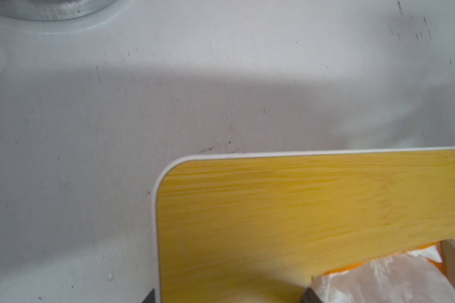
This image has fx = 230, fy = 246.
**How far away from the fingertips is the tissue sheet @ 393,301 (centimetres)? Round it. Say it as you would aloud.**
Eight centimetres.

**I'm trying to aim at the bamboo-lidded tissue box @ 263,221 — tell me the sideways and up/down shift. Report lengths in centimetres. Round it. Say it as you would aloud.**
Two centimetres right and three centimetres up.

